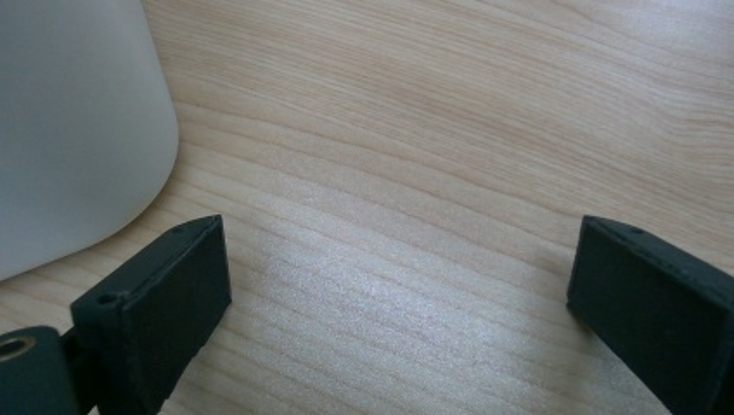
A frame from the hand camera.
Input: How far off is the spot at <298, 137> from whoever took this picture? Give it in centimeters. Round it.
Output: 12cm
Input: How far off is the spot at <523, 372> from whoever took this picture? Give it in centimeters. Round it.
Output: 9cm
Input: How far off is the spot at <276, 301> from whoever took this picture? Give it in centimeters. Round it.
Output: 10cm
